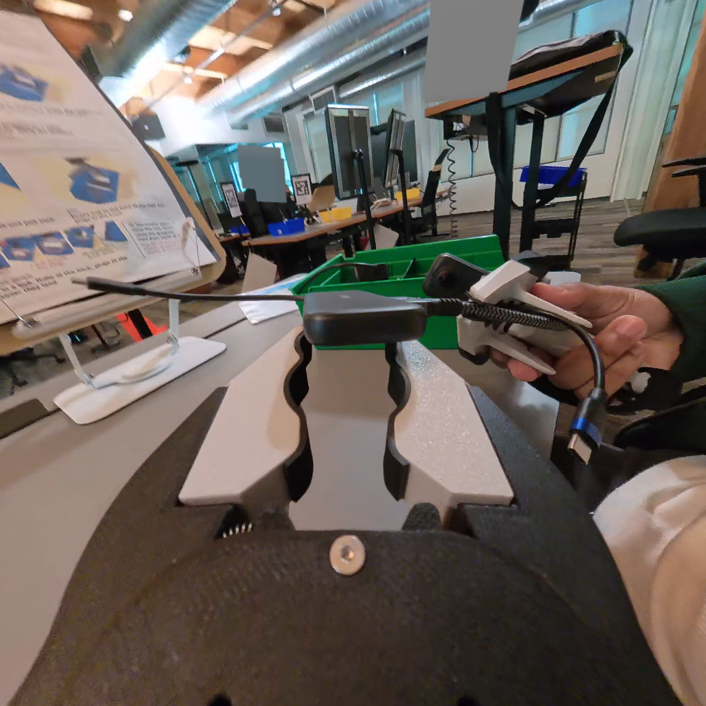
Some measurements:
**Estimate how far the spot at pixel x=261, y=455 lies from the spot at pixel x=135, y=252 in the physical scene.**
44.7 centimeters

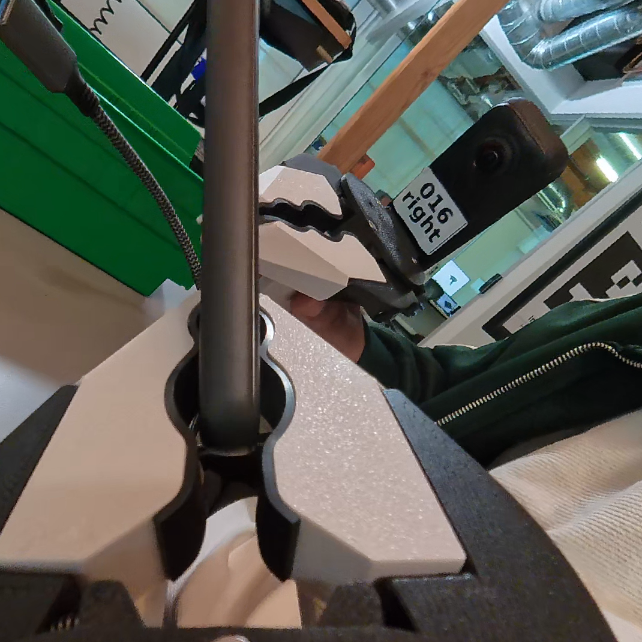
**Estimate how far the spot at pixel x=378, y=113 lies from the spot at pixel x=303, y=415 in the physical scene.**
296.4 centimeters

